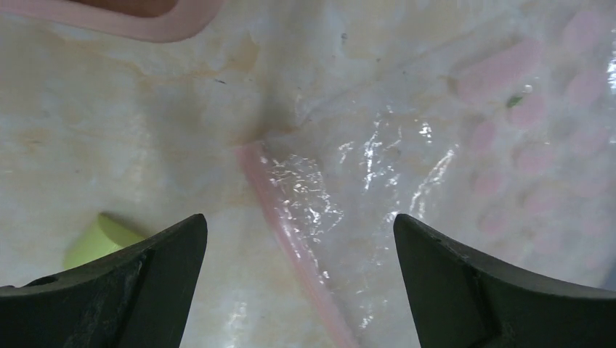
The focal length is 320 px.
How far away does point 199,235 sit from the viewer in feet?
0.444

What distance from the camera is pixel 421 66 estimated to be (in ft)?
0.654

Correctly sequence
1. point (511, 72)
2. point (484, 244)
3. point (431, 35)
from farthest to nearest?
point (484, 244) > point (511, 72) > point (431, 35)

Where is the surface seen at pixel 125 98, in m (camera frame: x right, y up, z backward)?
(-0.092, 0.039, -0.157)

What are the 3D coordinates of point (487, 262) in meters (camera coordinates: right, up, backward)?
(0.052, -0.025, -0.091)

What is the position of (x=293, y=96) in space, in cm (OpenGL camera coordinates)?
(-0.9, 4.6, -18.2)

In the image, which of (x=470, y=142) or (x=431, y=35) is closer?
(x=431, y=35)

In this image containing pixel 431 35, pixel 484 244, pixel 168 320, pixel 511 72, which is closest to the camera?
pixel 168 320

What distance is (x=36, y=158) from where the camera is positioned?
0.155 metres

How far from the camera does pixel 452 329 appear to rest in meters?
0.091

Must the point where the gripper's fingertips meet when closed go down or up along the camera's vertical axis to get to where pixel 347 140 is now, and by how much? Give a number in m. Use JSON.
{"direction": "up", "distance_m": 0.044}

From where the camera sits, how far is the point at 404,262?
136mm

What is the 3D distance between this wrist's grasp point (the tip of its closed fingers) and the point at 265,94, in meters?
0.075

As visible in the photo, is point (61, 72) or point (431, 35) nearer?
point (61, 72)

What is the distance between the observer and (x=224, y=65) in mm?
166

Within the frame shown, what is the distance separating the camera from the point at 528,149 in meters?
0.251

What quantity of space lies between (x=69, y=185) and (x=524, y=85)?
301mm

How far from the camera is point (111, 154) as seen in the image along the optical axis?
164 mm

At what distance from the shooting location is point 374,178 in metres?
0.218

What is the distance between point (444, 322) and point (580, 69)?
0.254 metres

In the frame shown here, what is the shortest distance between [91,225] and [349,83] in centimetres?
16.7

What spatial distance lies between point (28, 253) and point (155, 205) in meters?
0.070

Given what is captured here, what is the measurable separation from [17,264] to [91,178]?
64mm

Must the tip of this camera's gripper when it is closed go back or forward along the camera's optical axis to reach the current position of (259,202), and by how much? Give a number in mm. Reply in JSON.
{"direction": "forward", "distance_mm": 49}

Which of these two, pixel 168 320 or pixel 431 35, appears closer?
pixel 168 320

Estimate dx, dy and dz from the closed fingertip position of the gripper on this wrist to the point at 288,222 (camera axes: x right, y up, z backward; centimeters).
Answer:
(-0.9, -1.0, -6.0)
